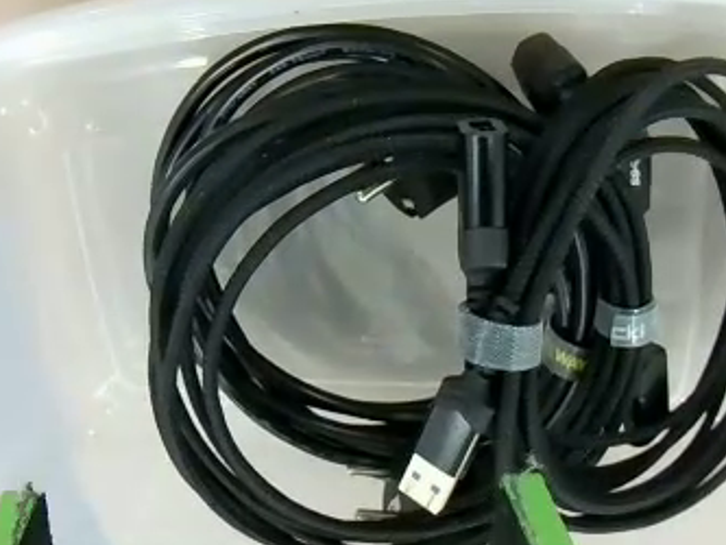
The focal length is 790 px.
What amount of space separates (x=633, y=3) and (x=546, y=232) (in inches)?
2.38

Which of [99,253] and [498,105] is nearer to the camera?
[498,105]

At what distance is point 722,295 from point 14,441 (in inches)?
11.28

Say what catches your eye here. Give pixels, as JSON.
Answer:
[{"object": "cables", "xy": [452, 293]}]

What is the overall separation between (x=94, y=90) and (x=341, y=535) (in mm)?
184

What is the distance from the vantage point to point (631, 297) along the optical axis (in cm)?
20.9

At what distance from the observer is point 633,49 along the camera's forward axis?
0.808 ft

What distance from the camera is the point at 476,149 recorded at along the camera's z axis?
0.191 m

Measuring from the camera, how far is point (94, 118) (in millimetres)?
289

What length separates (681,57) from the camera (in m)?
0.245

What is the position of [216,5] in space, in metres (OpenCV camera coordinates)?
(-0.031, -0.058, 0.162)

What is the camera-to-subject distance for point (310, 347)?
31.6cm

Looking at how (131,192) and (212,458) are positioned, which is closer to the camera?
(212,458)

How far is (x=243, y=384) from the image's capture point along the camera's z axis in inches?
10.83

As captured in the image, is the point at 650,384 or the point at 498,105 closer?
the point at 498,105

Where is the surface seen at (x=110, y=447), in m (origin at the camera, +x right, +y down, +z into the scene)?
(-0.114, 0.080, 0.341)

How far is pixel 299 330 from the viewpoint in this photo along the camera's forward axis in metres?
0.314

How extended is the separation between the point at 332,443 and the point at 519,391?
10.5 centimetres
